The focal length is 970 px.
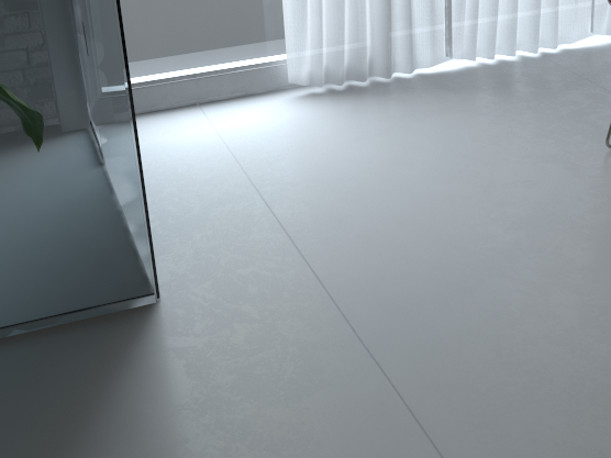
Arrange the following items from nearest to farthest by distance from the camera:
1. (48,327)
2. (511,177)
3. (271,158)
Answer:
(48,327), (511,177), (271,158)

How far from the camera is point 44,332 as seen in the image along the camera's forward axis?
7.04ft

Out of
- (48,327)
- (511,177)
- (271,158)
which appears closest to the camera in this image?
(48,327)

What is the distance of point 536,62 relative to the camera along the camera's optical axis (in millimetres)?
3514

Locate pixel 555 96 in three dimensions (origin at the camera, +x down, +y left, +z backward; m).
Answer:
(-0.44, -0.84, -3.20)

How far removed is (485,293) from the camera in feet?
7.09

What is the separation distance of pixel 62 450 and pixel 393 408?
60 centimetres

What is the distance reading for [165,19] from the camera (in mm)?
3221

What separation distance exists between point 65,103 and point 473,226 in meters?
1.05

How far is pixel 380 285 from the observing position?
2224 millimetres

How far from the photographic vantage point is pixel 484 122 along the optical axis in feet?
9.95

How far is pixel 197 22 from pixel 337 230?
1151 millimetres

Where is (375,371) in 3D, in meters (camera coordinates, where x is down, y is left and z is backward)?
(0.28, -0.14, -1.94)

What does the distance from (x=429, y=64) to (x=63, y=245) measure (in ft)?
5.88

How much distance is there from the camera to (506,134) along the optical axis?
2.94 metres

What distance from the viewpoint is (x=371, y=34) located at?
3.38 m

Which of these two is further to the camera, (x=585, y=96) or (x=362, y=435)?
(x=585, y=96)

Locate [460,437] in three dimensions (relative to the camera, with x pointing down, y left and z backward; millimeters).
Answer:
(368, -276, -1758)

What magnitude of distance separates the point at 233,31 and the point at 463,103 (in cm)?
83

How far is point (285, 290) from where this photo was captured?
2229mm

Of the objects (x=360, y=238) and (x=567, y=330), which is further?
(x=360, y=238)

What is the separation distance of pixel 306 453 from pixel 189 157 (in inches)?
53.9

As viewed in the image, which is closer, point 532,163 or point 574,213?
point 574,213
